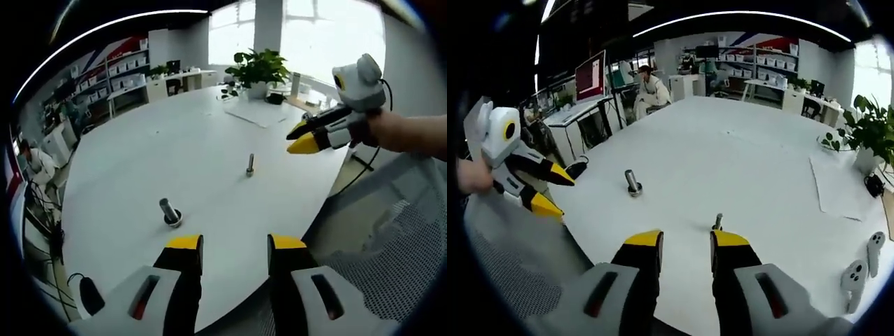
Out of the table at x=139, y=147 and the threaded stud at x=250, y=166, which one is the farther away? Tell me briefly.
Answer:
Looks like the table.
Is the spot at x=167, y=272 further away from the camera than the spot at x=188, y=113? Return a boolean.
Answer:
False
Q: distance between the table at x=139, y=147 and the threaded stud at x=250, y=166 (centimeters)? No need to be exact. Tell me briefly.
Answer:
Roughly 41 cm.
